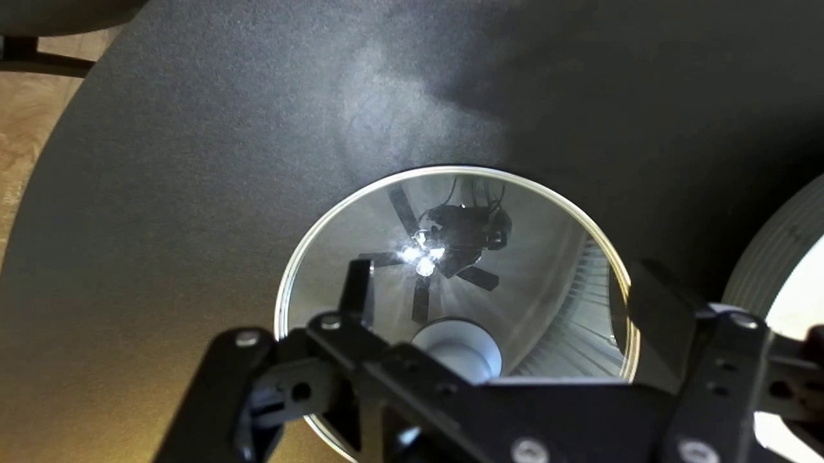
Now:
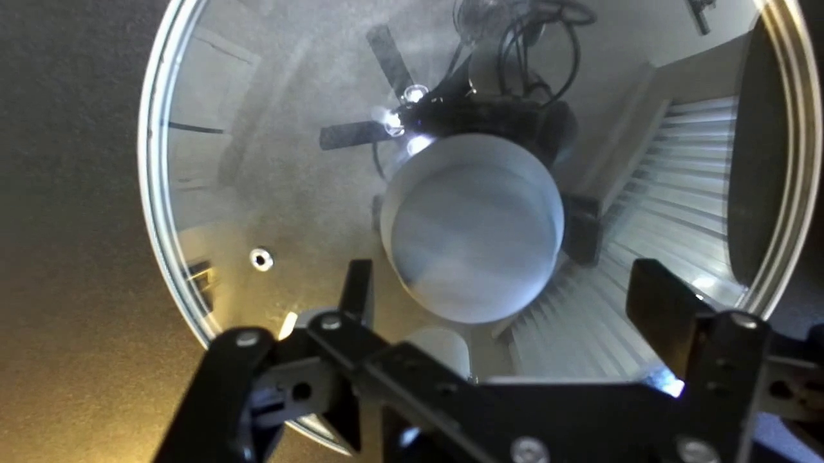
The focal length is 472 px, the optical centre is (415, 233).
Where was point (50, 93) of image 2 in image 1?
[220, 286]
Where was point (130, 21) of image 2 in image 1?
[266, 250]
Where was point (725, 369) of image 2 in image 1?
on the gripper
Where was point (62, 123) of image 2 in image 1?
[226, 302]
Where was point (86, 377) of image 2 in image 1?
hidden
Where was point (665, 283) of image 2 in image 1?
on the gripper
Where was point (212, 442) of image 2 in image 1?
on the gripper
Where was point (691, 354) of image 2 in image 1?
on the gripper
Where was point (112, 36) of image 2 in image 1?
[256, 257]
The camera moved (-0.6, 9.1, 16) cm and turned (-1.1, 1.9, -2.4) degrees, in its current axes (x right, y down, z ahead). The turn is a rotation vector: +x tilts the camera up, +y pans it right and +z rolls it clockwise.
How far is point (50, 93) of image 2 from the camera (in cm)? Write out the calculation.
Same point in image 1: (220, 286)
Lens distortion: small
Corrected for the turn = (220, 286) rotated by (1.1, -1.9, 2.4) degrees = (200, 269)
Parallax in y = 269 - 93 = 176 px
Pixels from centre = 269 - 233 = 36 px
Depth = (focal length * move down - pixels from centre * move ahead) / parallax = (472 * 9.1 - 36 * 16) / 176 = (4295.2 - 576) / 176 = 3719.2 / 176 = 21.1 cm
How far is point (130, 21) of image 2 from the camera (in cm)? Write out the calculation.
Same point in image 1: (266, 250)
Lens distortion: small
Corrected for the turn = (266, 250) rotated by (1.1, -1.9, 2.4) degrees = (248, 234)
Parallax in y = 234 - 21 = 213 px
Pixels from centre = 234 - 233 = 1 px
Depth = (focal length * move down - pixels from centre * move ahead) / parallax = (472 * 9.1 - 1 * 16) / 213 = (4295.2 - 16) / 213 = 4279.2 / 213 = 20.1 cm
